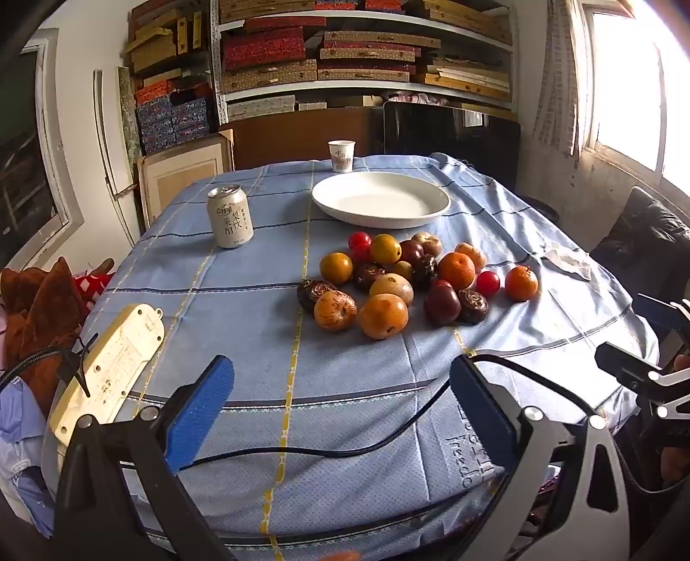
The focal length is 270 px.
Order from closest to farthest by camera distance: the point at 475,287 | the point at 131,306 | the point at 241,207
the point at 131,306
the point at 475,287
the point at 241,207

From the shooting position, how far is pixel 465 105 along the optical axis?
1225mm

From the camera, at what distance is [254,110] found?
48.31 inches

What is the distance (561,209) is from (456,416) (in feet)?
5.688

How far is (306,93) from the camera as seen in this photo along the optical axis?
1263mm

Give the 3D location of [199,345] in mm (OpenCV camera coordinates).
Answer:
(-148, 64, 244)

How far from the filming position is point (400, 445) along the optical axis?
5.88 inches

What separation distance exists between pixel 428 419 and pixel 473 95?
1827mm

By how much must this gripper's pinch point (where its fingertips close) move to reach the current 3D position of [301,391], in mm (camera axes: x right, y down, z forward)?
(-31, 50, 67)

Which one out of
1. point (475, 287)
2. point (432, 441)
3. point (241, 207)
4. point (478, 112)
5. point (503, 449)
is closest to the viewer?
point (503, 449)

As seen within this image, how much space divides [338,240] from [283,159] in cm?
121.8

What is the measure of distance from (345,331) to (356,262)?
4.26 inches

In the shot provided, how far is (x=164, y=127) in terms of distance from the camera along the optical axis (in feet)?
3.833

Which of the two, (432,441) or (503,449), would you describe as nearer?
(503,449)

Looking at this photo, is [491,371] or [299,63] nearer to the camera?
[491,371]

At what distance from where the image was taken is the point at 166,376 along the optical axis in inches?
8.30

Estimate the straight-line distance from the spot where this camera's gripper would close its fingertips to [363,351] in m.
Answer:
0.108

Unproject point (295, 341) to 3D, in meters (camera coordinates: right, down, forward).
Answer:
(-0.044, 0.054, 0.248)

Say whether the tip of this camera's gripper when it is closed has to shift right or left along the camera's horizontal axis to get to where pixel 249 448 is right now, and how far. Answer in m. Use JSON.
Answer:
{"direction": "left", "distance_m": 0.065}

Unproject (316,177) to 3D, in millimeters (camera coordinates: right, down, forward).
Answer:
(-66, -281, 656)

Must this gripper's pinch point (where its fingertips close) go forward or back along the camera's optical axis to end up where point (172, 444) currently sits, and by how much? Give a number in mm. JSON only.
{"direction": "back", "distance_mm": 75}

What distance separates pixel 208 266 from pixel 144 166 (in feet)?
4.790

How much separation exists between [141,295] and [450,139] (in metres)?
1.609

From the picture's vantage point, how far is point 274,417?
0.582ft

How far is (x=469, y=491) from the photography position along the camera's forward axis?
11.3 cm

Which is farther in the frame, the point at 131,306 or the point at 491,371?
the point at 131,306

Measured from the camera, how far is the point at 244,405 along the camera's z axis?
0.186m
